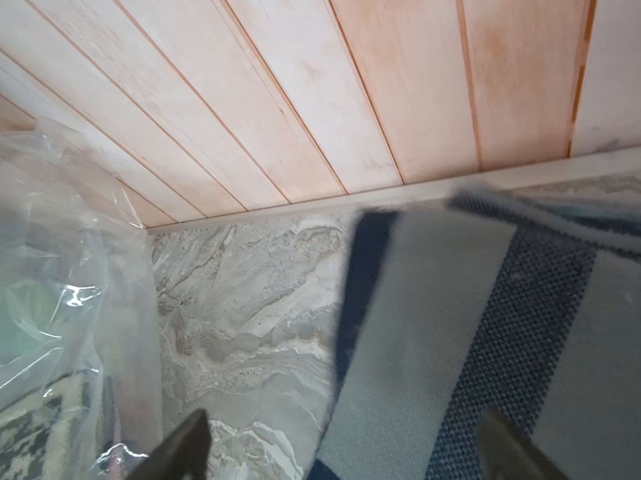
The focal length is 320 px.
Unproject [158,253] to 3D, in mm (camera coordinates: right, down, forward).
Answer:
(-228, 19, 474)

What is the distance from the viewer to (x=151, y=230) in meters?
0.517

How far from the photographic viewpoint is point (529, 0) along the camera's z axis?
16.2cm

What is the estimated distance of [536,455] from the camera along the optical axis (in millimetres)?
66

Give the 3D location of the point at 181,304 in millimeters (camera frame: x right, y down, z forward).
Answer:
(-164, 72, 393)

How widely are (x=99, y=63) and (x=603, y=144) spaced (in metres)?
0.408

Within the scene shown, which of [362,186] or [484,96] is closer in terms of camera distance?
[484,96]

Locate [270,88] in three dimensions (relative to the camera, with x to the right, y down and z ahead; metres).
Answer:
(-0.039, -0.113, 0.262)

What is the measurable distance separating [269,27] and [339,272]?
183mm

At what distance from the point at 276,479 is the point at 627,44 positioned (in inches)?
13.53

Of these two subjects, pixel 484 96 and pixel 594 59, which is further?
pixel 484 96

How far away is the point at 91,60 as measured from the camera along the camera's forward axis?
0.967ft

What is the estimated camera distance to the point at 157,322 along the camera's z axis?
0.402m

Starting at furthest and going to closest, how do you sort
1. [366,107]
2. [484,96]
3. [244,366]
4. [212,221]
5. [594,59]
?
[212,221], [244,366], [366,107], [484,96], [594,59]

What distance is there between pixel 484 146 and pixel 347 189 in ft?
0.459

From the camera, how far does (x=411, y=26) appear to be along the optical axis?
0.625ft

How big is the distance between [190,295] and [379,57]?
31.6 centimetres

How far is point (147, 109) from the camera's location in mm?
327

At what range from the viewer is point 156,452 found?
82mm

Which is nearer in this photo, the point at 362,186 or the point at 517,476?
the point at 517,476

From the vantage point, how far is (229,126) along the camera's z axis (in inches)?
12.28

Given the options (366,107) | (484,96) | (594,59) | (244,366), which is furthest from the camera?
(244,366)

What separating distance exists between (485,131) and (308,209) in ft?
0.611
